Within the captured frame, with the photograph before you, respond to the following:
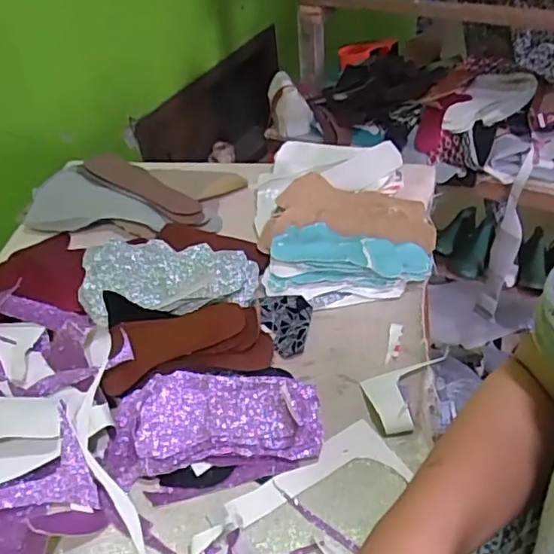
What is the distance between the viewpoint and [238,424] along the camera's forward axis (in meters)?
0.581

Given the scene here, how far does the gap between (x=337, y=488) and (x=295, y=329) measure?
198 mm

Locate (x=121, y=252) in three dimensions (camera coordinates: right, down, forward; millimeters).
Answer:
(-205, -32, 767)

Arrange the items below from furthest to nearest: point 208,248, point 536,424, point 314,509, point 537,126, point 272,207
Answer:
point 537,126, point 272,207, point 208,248, point 314,509, point 536,424

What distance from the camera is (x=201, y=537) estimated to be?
50.8cm

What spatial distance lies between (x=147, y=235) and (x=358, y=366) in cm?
37.3

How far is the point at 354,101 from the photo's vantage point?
122.3cm

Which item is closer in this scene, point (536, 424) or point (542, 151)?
point (536, 424)

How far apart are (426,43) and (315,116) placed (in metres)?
0.400

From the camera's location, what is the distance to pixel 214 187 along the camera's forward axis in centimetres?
90.4

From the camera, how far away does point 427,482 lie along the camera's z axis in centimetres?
30.4

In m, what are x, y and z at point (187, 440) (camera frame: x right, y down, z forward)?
(-0.088, 0.162, 0.576)

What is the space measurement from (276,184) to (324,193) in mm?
88

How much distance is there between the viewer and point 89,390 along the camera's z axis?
0.592m

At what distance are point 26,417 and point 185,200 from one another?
410 millimetres

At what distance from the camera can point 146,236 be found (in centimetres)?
83.9

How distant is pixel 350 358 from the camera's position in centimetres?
66.6

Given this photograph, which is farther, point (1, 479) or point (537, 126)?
point (537, 126)

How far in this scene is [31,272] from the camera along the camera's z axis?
0.780 m

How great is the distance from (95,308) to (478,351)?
3.874 ft

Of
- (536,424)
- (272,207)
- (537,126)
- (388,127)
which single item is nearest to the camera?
(536,424)

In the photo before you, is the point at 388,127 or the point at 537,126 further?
the point at 388,127

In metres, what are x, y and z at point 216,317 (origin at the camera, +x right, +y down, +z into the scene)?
(-0.070, 0.046, 0.668)
